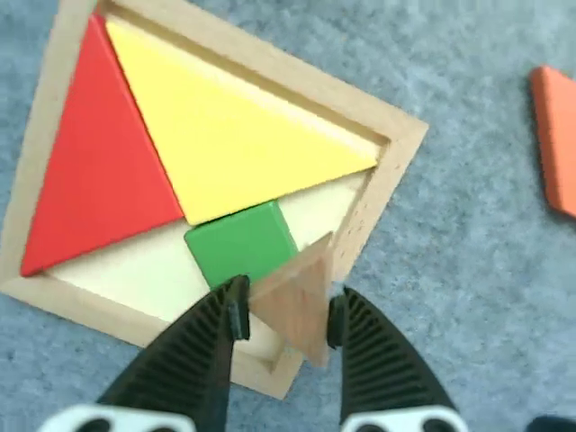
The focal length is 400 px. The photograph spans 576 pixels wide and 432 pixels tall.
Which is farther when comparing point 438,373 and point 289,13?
point 438,373

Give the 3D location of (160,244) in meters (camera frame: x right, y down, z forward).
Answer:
(-0.052, 0.011, 0.155)

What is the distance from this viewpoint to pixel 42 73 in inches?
5.19

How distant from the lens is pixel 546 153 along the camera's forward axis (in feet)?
0.449

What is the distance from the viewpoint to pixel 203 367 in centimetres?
8.9

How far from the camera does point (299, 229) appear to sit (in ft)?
0.487

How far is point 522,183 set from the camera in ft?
0.475

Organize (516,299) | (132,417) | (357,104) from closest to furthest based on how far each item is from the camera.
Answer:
(132,417) < (357,104) < (516,299)

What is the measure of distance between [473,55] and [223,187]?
0.094 meters

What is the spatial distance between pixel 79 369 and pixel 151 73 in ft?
0.422

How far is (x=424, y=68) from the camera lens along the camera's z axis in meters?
0.136

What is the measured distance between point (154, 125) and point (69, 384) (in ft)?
0.405

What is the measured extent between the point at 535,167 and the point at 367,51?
2.81 inches

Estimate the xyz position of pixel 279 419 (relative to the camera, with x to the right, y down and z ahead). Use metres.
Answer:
(-0.008, 0.089, 0.178)

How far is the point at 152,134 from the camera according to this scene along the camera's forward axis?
13.4 centimetres

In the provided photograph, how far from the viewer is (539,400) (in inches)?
6.74

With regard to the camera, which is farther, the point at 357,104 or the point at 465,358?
the point at 465,358

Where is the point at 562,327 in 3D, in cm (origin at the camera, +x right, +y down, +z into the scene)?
(10.5, 4.4, 16.1)

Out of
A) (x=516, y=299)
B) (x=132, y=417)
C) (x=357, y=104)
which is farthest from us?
(x=516, y=299)

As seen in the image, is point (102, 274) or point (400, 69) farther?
point (102, 274)

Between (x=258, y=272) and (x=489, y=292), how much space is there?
89 mm

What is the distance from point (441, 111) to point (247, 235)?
0.079 meters

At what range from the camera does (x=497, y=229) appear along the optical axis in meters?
0.149
